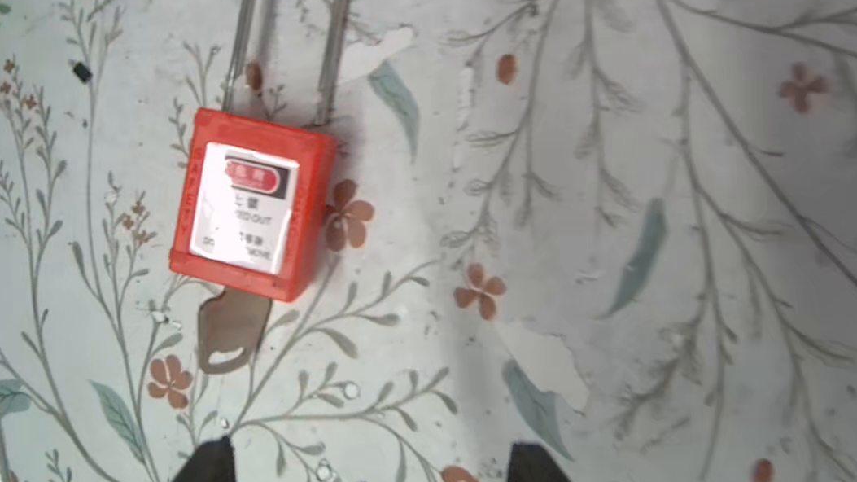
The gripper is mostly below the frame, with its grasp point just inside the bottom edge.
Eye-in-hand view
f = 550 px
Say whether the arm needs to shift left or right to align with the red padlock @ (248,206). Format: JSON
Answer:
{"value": "left"}
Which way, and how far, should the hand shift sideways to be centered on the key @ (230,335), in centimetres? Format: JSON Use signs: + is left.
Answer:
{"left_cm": 4.4}
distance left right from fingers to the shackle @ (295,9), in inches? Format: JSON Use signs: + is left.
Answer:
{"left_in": 0.9}
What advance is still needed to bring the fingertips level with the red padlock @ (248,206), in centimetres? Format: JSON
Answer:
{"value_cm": 7.1}
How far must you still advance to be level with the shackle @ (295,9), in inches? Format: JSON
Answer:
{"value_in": 4.4}
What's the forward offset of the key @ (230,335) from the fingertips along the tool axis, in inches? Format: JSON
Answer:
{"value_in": 2.8}
